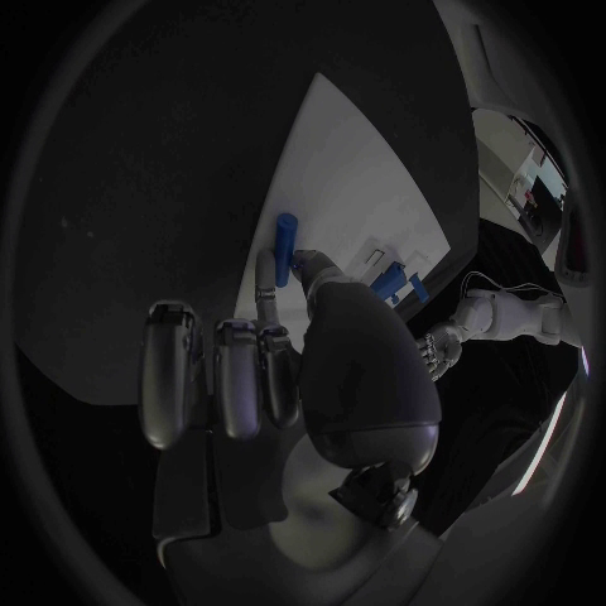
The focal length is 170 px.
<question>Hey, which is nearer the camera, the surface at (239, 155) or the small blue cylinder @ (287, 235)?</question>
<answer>the surface at (239, 155)</answer>
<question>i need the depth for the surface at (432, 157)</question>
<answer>about 4 in</answer>
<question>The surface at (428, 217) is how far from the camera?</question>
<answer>about 7 in</answer>
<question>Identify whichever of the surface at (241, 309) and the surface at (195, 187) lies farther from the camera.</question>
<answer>the surface at (241, 309)</answer>
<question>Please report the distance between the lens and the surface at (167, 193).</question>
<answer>about 3 in</answer>
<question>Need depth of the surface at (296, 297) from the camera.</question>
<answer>about 7 in</answer>
